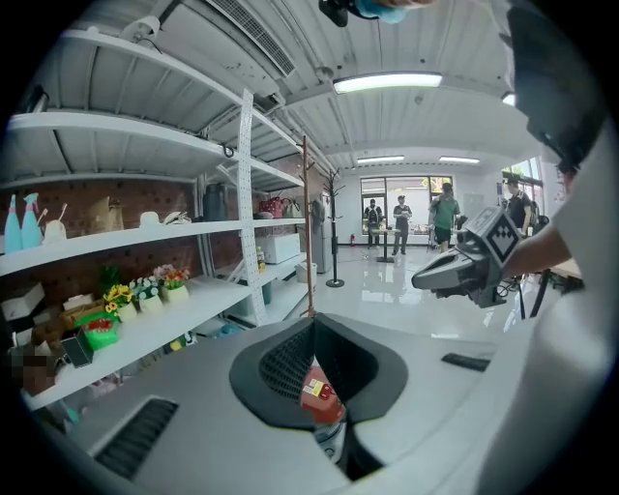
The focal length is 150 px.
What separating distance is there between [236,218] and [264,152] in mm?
849

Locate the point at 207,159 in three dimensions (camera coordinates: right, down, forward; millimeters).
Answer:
(-598, -504, 659)

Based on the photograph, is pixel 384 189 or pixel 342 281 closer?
pixel 342 281

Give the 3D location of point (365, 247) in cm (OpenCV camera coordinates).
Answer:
(186.7, 1.7, 490.3)

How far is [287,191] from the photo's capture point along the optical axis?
8.101 feet

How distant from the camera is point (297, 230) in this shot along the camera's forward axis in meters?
2.705

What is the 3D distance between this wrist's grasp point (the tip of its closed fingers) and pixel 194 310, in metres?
0.814

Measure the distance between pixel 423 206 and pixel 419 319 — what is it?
15.444 ft

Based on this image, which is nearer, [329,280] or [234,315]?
[234,315]

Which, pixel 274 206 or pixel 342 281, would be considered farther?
pixel 342 281

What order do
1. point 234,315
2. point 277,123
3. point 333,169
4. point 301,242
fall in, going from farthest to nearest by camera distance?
point 333,169, point 301,242, point 277,123, point 234,315

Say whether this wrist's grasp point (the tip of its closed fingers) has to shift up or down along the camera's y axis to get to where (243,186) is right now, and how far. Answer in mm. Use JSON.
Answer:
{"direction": "up", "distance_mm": 426}

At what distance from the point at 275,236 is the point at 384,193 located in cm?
470.3

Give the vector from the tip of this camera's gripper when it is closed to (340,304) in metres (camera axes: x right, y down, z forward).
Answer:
(0.350, 0.649, 1.578)

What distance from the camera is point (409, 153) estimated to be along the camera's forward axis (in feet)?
10.716

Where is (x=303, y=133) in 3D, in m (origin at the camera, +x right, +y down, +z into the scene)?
(-0.135, -1.845, 2.034)

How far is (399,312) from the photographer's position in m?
1.375

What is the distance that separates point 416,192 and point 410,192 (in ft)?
0.710

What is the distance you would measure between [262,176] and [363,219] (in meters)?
4.295

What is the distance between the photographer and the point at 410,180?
14.010 ft

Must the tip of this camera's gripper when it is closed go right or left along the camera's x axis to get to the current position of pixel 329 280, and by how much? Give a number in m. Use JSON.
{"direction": "right", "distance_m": 0.283}

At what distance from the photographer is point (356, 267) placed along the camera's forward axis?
2.967 meters

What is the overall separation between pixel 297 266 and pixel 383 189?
4.390 meters

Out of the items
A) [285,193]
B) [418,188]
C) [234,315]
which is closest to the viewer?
[234,315]

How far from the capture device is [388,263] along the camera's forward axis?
3051mm

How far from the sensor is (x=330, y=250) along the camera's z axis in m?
2.958

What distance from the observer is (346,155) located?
362.0 centimetres
